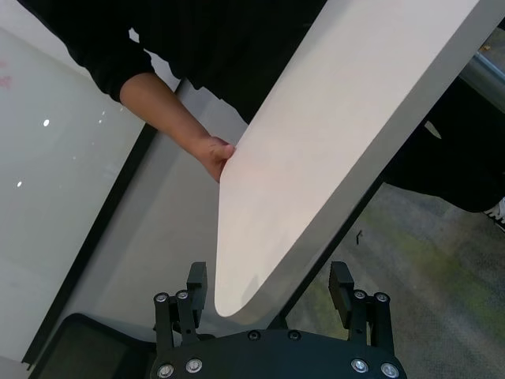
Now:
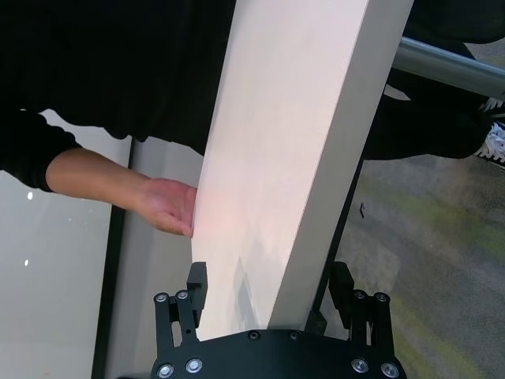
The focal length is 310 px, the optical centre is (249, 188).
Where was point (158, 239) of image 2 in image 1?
[160, 197]
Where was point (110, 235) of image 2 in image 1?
[119, 178]
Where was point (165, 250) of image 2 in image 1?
[163, 210]
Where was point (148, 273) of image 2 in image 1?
[140, 226]
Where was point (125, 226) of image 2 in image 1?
[136, 174]
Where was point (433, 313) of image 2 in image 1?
[395, 349]
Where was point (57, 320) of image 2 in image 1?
[42, 239]
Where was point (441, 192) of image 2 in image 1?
[440, 240]
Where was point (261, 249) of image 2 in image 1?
[334, 149]
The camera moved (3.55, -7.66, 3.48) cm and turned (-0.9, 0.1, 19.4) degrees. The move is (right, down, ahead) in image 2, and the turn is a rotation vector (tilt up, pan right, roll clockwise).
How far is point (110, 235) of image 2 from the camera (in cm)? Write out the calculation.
Match in image 1: (119, 178)
Lens distortion: small
Without the rotation = (119, 178) rotated by (0.9, -0.1, -19.4) degrees = (122, 217)
Disparity in y = 217 − 235 = -18 px
Pixels from centre = 217 − 188 = 29 px
Depth = (focal length × move down − pixels from centre × move ahead) / disparity = (310 × (-7.66) − 29 × 3.48) / (-18) = (-2374.6 − 100.92) / (-18) = -2475.52 / (-18) = 137.5 cm
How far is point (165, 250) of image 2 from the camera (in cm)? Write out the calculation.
Match in image 1: (163, 210)
Lens distortion: small
Without the rotation = (163, 210) rotated by (0.9, -0.1, -19.4) degrees = (174, 233)
Disparity in y = 233 − 250 = -17 px
Pixels from centre = 233 − 188 = 45 px
Depth = (focal length × move down − pixels from centre × move ahead) / disparity = (310 × (-7.66) − 45 × 3.48) / (-17) = (-2374.6 − 156.6) / (-17) = -2531.2 / (-17) = 148.9 cm
